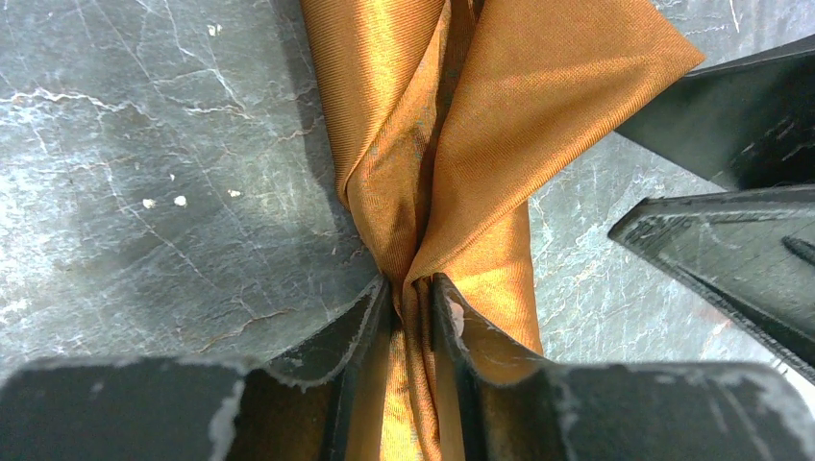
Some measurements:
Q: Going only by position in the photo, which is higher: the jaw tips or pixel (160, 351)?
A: the jaw tips
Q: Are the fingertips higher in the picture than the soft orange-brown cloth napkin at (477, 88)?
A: no
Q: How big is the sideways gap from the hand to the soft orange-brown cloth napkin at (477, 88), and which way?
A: right by 21 mm
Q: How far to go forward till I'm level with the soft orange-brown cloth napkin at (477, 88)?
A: about 33 mm
